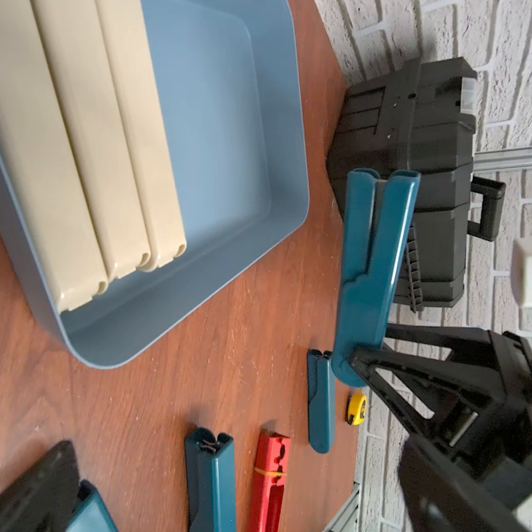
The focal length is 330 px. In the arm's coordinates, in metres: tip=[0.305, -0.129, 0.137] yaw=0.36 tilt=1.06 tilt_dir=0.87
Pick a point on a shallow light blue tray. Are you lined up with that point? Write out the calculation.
Shallow light blue tray: at (218, 19)
Where the gripper would land if lowered straight down: (29, 364)
Error right in the picture ≈ 0.144 m
Error up in the picture ≈ 0.231 m
Picture right, in the arm's axes = (cos(yaw), sin(yaw)) = (cos(0.36), sin(0.36)) = (0.936, 0.352)
Picture up, in the arm's axes = (-sin(yaw), cos(yaw)) = (-0.352, 0.936)
Move = error right × picture right + error up × picture up = 0.144 × (0.936, 0.352) + 0.231 × (-0.352, 0.936) = (0.053, 0.267) m
Goal = tip + move = (0.305, -0.129) + (0.053, 0.267) = (0.358, 0.138) m
Length of the move = √(0.053² + 0.267²) = 0.272 m
Lined up (within 0.02 m)? 0.272 ≥ 0.02, so no
